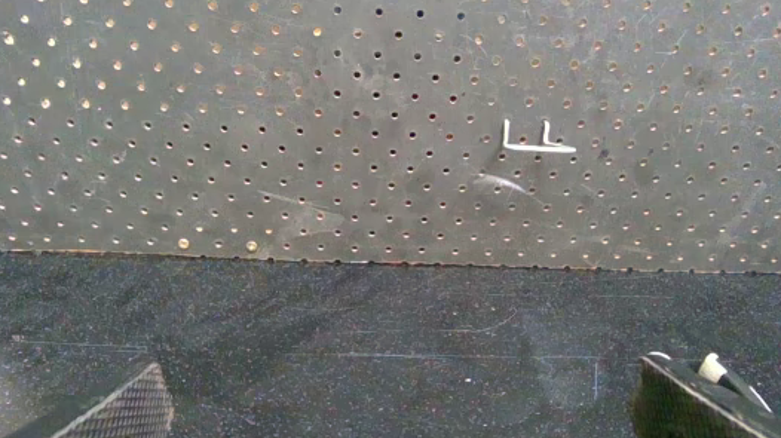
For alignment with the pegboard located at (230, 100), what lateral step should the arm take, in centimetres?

left: 12.1 centimetres

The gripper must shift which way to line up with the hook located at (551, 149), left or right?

right

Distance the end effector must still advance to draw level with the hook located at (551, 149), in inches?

around 10.2 inches

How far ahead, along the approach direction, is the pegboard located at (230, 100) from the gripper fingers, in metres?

around 0.244 metres

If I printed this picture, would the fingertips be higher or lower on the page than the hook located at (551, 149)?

lower

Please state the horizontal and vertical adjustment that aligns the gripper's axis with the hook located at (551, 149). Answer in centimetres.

right: 9.9 centimetres and down: 3.8 centimetres

